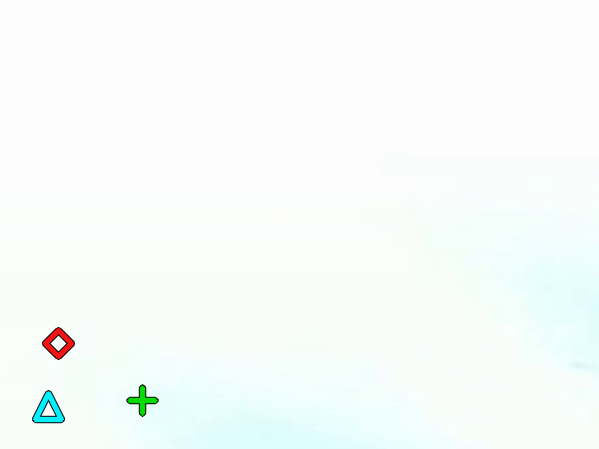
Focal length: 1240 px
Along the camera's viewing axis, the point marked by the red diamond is 32.5 cm out.
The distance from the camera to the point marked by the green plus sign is 31.1 cm.
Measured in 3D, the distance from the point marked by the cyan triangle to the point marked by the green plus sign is 3.2 cm.
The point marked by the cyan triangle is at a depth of 32.9 cm.
